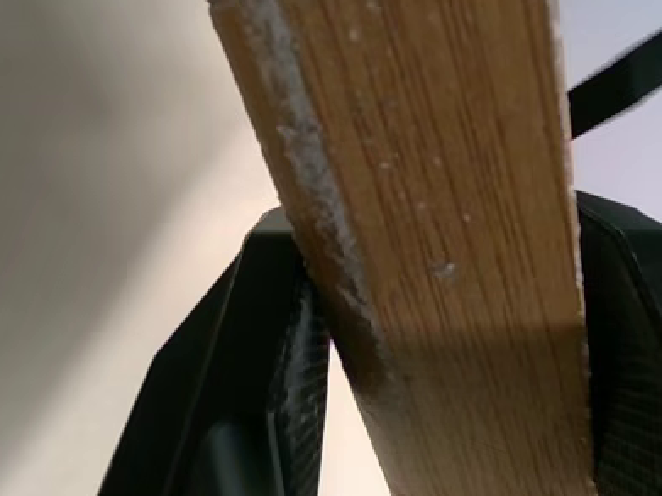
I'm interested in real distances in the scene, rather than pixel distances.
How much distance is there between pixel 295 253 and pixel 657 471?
0.138 feet

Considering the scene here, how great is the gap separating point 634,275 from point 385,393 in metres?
0.030

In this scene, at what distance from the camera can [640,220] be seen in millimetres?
76

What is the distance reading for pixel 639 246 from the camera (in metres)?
0.070

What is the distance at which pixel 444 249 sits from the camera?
64mm

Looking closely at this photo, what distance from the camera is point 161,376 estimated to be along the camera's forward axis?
0.066 meters

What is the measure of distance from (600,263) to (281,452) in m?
0.039

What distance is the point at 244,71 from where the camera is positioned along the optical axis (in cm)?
6.1

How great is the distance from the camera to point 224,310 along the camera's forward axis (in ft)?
0.227

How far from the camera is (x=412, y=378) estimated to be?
0.074 m

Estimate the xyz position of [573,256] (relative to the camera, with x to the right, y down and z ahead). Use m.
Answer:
(0.023, 0.001, 0.062)

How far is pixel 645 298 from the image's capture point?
0.206ft

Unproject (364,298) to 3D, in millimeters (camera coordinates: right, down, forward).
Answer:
(4, 5, 68)

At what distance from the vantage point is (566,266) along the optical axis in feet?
0.205

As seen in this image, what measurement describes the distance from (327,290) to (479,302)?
1.6 centimetres

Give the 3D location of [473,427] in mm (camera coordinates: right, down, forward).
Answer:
(16, 21, 78)
